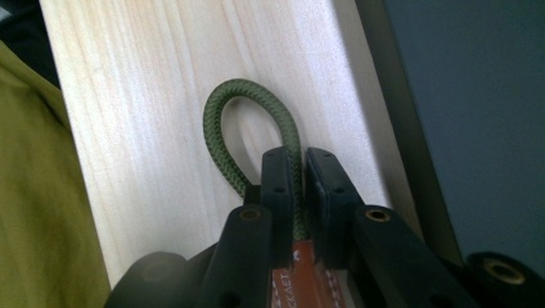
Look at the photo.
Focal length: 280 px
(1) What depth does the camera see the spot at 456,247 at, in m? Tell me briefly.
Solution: The distance between the lens and the spot at 456,247 is 0.103 metres.
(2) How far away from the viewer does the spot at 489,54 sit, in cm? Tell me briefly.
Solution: The spot at 489,54 sits 10.3 centimetres from the camera.
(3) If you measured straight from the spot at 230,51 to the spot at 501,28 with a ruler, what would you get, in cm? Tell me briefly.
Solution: The distance from the spot at 230,51 to the spot at 501,28 is 10.3 centimetres.
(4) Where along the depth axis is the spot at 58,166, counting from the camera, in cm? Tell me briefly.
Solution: The z-distance from the camera to the spot at 58,166 is 17.0 centimetres.
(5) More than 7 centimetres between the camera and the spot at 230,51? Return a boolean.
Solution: true
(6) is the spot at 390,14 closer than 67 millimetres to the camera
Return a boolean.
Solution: false
